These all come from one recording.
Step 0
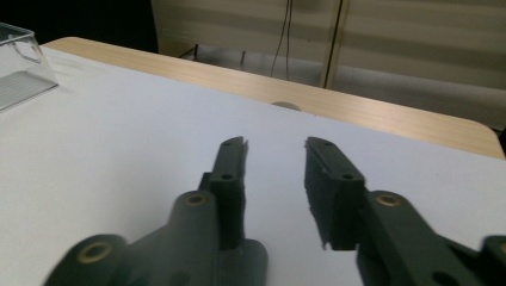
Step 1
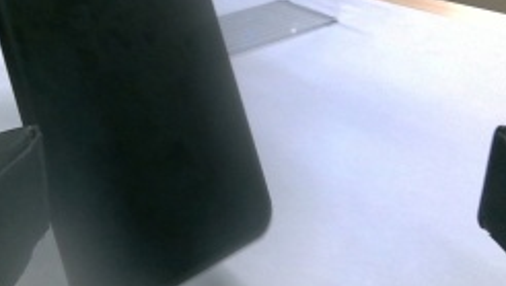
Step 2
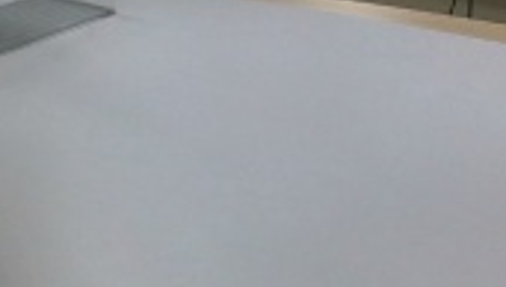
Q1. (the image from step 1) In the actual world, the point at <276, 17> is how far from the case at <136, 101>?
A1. 0.294 meters.

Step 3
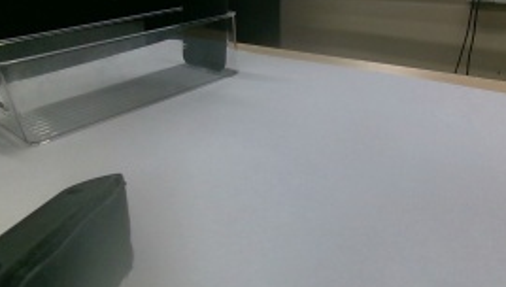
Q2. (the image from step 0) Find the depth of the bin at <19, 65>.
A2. 0.320 meters.

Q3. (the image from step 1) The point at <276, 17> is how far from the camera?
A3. 0.406 meters.

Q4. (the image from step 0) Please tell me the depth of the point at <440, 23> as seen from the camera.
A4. 1.131 meters.

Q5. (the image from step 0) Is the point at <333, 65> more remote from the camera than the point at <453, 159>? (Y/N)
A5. Y.

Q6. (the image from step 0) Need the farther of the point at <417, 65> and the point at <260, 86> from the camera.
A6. The point at <417, 65>.

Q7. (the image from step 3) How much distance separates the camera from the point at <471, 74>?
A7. 1.444 meters.

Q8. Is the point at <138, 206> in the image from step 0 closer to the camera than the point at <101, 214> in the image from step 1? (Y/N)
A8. N.

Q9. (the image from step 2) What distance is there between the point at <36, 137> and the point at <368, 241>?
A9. 0.181 meters.

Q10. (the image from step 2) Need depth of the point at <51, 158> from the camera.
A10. 0.313 meters.

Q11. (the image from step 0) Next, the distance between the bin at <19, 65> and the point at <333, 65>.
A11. 1.361 meters.

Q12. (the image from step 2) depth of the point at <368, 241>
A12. 0.254 meters.

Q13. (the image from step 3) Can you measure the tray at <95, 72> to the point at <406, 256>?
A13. 0.317 meters.

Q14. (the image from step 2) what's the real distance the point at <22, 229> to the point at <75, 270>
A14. 0.038 meters.

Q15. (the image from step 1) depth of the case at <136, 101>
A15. 0.136 meters.

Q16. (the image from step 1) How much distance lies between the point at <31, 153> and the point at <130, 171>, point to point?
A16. 0.054 meters.

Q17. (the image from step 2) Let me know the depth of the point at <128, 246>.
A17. 0.251 meters.

